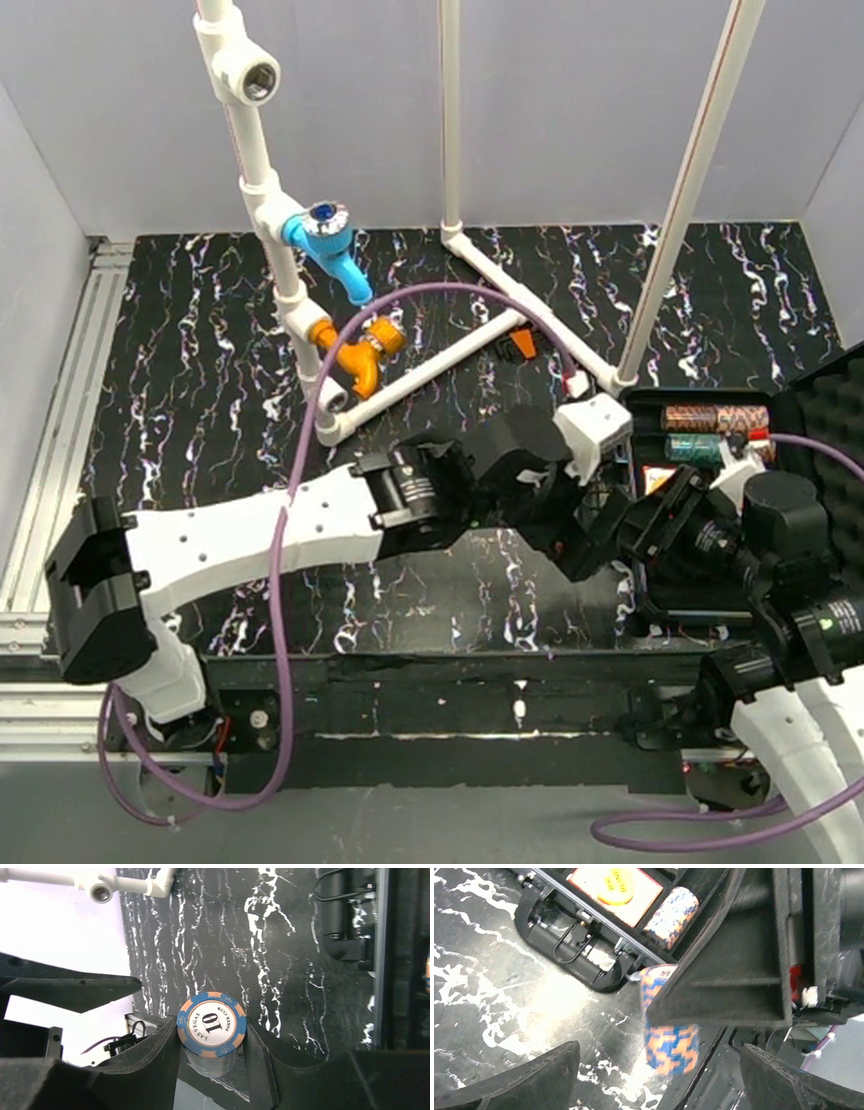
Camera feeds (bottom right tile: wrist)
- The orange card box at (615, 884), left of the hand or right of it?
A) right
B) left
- B) left
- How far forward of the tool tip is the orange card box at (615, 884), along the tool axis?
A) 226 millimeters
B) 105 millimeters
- A) 226 millimeters
